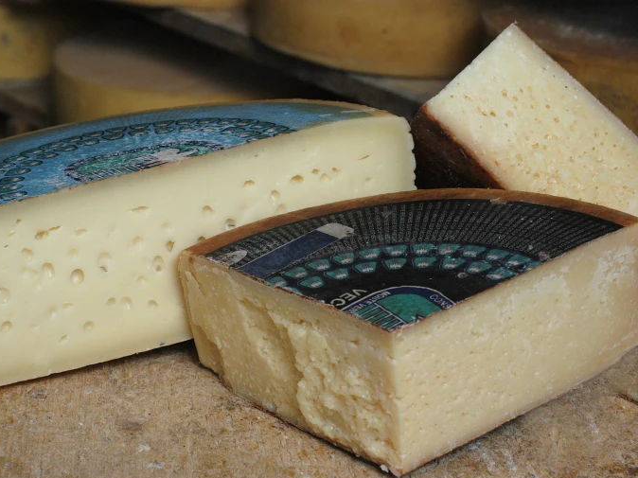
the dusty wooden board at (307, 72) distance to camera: 1.66 m
